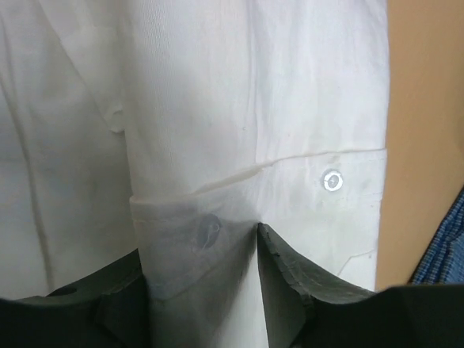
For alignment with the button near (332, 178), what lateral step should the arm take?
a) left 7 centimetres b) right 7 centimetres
b
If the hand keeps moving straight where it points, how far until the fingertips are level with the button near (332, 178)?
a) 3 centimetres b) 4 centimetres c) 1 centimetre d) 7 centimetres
b
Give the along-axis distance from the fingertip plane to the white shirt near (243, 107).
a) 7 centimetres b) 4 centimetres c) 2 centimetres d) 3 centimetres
b
